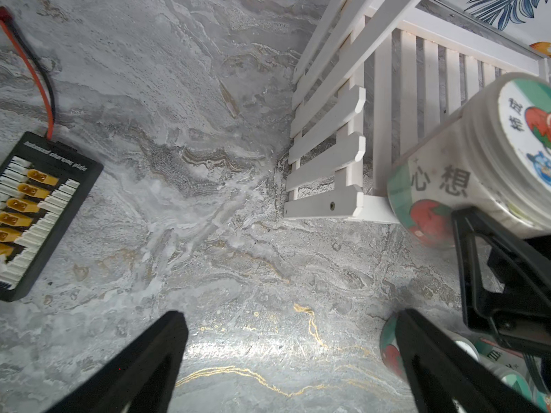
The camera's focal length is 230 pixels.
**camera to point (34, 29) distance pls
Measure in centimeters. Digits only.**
26.1

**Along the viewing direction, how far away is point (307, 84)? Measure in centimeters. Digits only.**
27.5

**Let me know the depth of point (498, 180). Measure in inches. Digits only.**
4.6

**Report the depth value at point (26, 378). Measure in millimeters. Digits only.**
245

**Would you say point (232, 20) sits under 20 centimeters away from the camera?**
no

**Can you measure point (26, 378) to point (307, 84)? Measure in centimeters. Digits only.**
40.1

